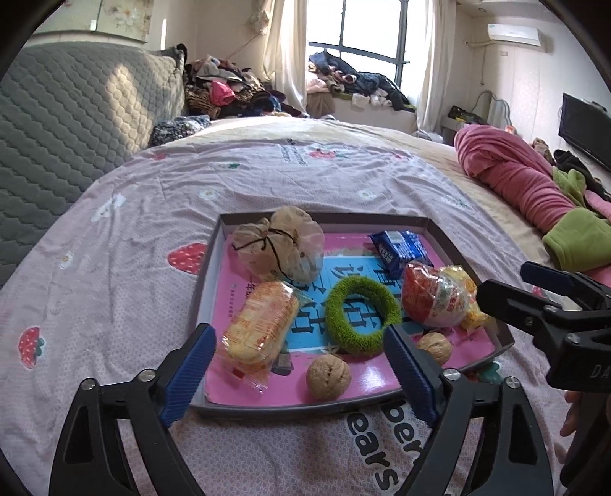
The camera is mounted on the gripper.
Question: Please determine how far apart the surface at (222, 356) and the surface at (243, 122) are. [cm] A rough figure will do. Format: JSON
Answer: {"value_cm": 128}

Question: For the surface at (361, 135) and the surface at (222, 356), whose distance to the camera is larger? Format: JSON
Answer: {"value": "surface at (361, 135)"}

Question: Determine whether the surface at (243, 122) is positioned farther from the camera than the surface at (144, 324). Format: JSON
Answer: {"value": true}

